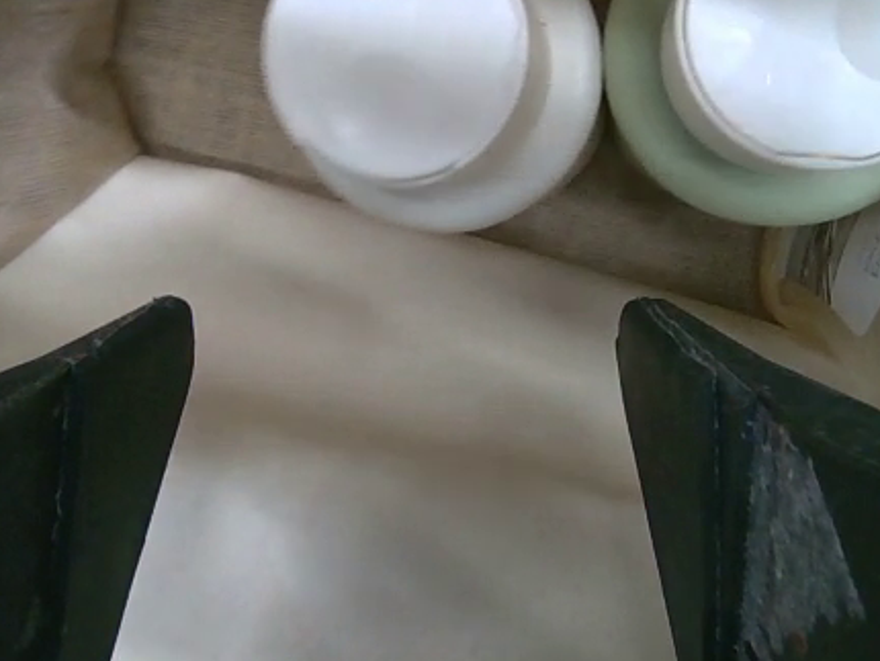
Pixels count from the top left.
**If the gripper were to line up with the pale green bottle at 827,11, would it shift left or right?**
right

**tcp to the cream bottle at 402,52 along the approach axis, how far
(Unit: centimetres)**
approx. 2.6 centimetres

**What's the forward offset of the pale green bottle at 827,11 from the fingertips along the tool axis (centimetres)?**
approx. 1.9 centimetres

